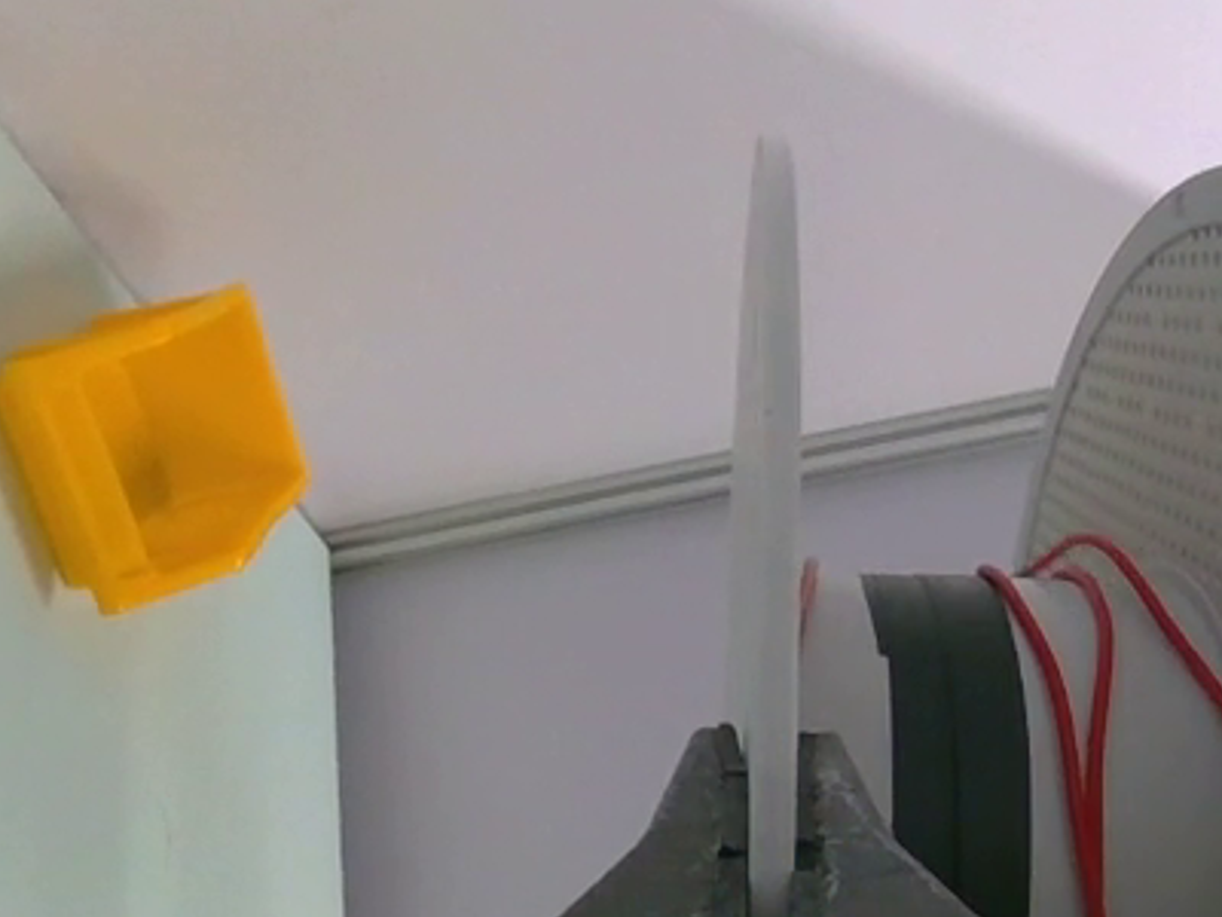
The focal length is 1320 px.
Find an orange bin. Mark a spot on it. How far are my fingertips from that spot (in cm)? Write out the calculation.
Where the fingertips would meet: at (777, 772), depth ≈ 14.9 cm
Orange bin: at (139, 405), depth ≈ 71.0 cm
Ahead = object depth − fingertip depth = 71.0 − 14.9 = 56.1 cm
Right of the fingertips ≈ -35.3 cm
Down from the fingertips ≈ -12.7 cm
Distance = √(ahead² + right² + down²) = √(56.1² + (-35.3)² + (-12.7)²) = 67.5 cm
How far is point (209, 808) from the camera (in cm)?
72.3
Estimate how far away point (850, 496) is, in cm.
106.4
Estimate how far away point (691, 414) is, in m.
1.00
